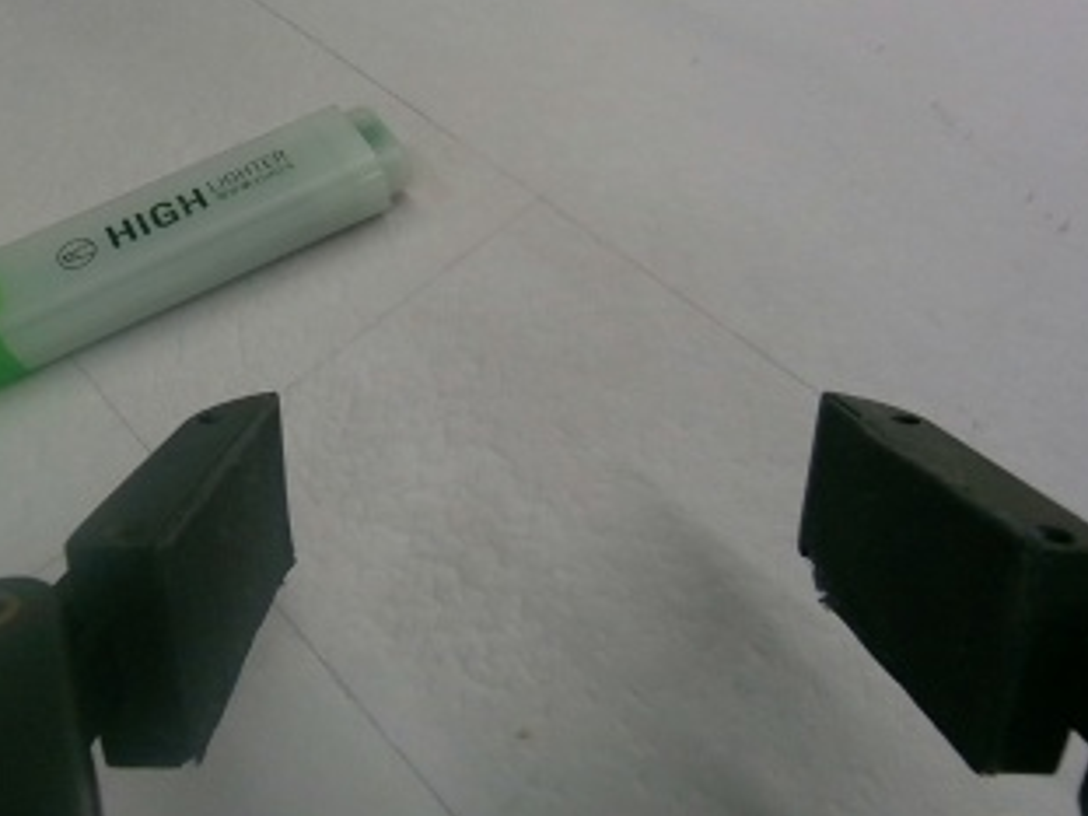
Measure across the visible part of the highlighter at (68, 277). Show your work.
True span ≈ 2.3 cm
Edge pixels: (46, 228), (96, 340)
Span in pixels = √((96 - 46)² + (340 - 228)²) = 123 px
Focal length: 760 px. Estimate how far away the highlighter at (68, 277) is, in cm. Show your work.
Distance = focal length × true span / span in pixels = 760 × 2.3 / 123 = 14.2 cm
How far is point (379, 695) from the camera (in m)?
0.112
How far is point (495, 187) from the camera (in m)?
0.164
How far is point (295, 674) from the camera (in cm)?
11.3
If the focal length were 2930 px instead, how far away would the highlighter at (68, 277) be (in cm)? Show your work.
Distance = focal length × true span / span in pixels = 2930 × 2.3 / 123 = 54.8 cm
